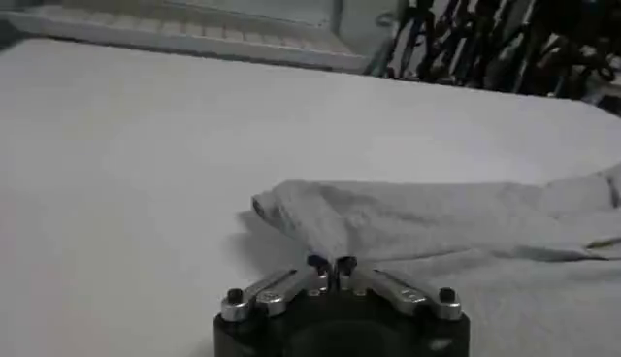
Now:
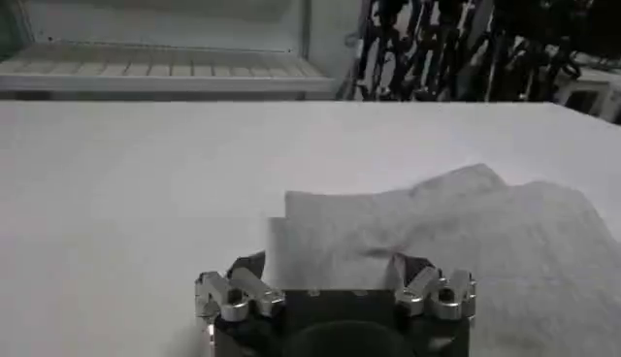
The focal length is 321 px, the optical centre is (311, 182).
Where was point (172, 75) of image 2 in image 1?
[204, 35]
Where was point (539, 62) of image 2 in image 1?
[573, 62]
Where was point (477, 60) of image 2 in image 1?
[507, 54]
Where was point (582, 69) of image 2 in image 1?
[617, 74]
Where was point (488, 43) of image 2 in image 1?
[523, 36]
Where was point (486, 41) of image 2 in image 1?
[521, 34]
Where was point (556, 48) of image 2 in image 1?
[592, 50]
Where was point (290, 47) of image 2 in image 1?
[322, 21]
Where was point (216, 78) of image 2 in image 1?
[247, 42]
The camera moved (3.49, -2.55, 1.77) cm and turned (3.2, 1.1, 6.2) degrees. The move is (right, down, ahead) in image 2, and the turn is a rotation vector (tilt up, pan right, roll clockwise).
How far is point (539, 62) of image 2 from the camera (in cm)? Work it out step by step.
Same point in image 1: (573, 62)
Lens distortion: small
Without the rotation = (573, 62) rotated by (-3.2, -1.1, -6.2) degrees = (545, 58)
Disparity in x = 545 - 539 = 6 px, too small to triangulate
Estimated depth ≈ 134.0 cm
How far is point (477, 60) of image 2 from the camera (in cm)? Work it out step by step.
Same point in image 1: (507, 54)
Lens distortion: small
Without the rotation = (507, 54) rotated by (-3.2, -1.1, -6.2) degrees = (481, 56)
Disparity in x = 481 - 477 = 4 px, too small to triangulate
Estimated depth ≈ 144.4 cm
